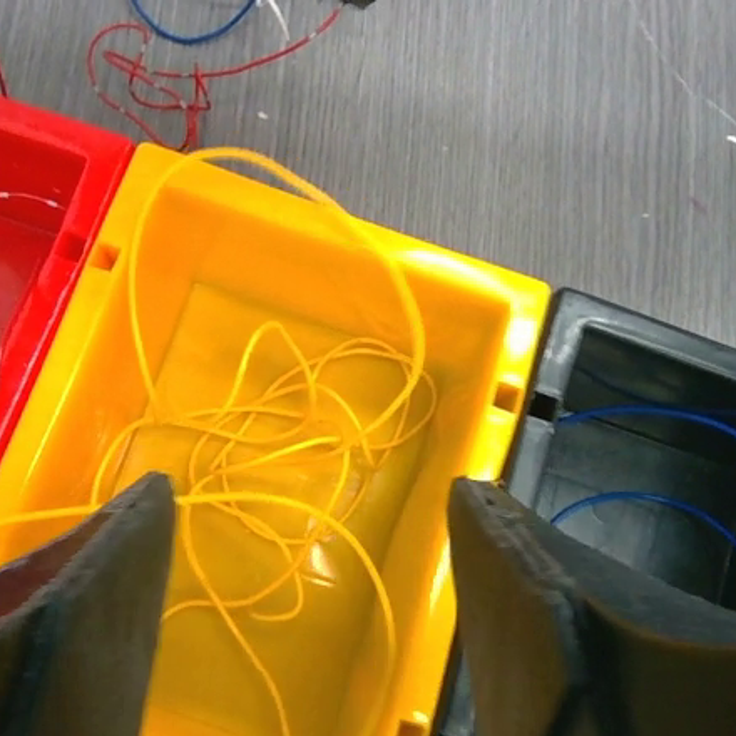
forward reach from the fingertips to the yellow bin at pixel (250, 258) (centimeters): 9.6
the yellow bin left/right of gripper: left
